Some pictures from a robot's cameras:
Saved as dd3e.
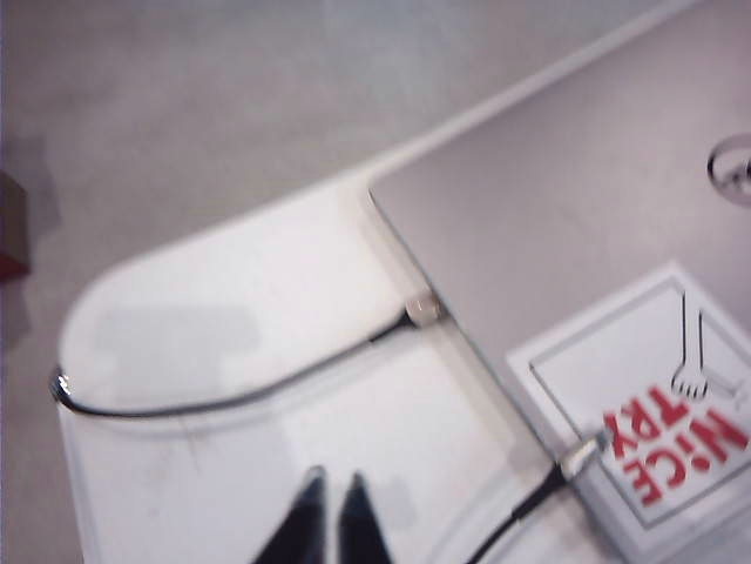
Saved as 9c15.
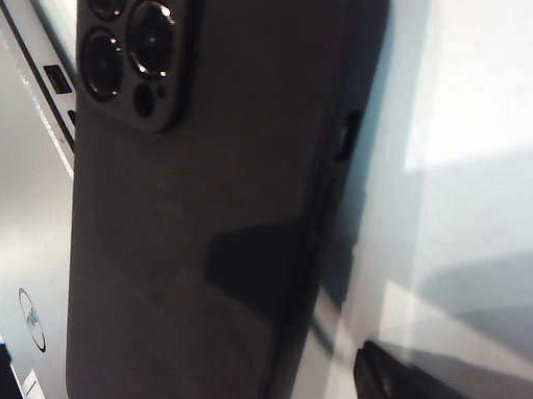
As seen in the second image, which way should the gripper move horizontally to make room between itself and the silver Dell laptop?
right

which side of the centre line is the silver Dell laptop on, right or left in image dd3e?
right

